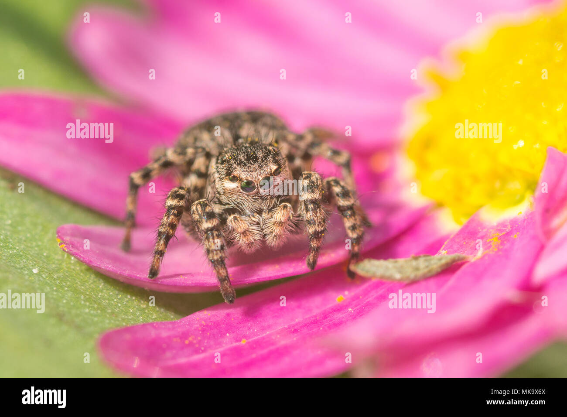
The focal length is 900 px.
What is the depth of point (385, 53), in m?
0.044
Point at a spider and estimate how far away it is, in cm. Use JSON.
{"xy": [249, 189], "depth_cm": 3.1}
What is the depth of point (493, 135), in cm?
3.4
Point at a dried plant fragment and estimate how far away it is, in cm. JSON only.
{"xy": [408, 267], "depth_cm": 2.8}
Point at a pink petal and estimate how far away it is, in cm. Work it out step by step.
Position in the image: (238, 264)
Edges: (68, 252), (423, 213)
Apparent size = √((423 - 68)² + (252 - 213)²) = 357 px
Real size ≈ 1.2 cm
Distance from the camera = focal length × real size / apparent size = 900 × 1.2 / 357 = 3.0 cm
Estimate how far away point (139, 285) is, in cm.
3.0
